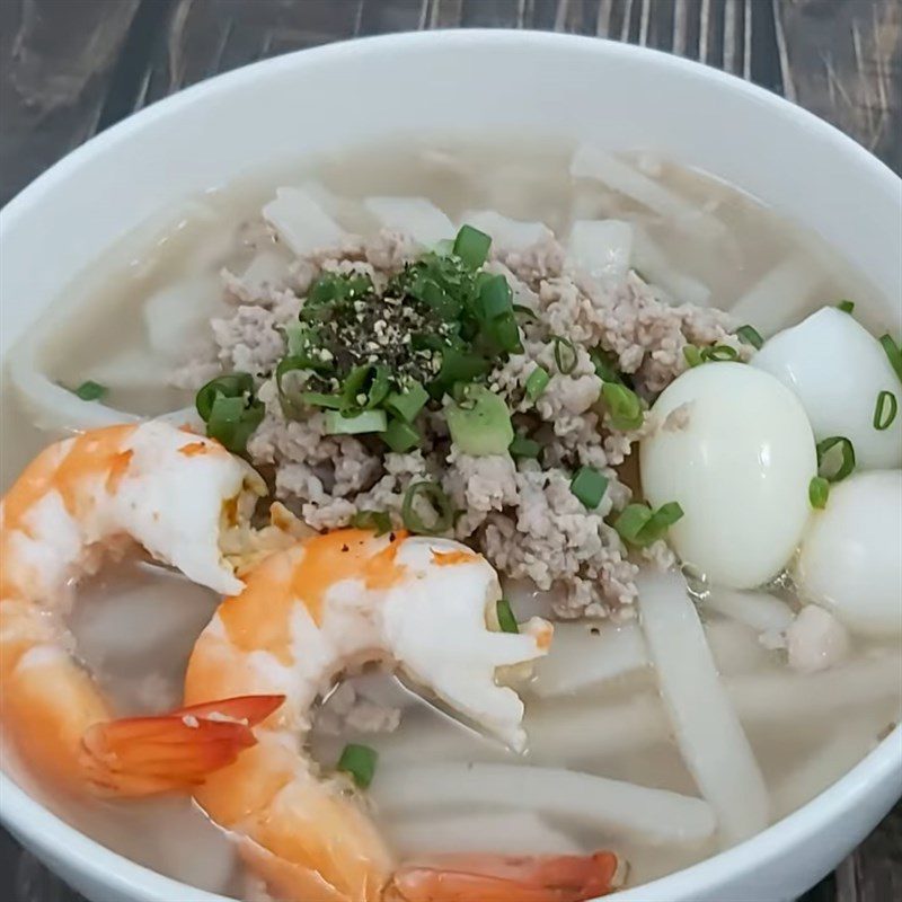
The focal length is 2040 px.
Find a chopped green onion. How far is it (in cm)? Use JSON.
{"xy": [230, 410], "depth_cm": 29.0}
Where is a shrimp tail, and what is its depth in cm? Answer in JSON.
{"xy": [170, 745], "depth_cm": 25.3}
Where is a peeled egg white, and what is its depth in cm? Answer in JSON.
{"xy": [730, 469], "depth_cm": 27.9}
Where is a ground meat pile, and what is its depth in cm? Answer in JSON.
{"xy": [493, 484], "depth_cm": 27.3}
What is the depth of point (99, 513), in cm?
27.5
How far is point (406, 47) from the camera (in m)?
0.335
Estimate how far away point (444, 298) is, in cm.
28.2
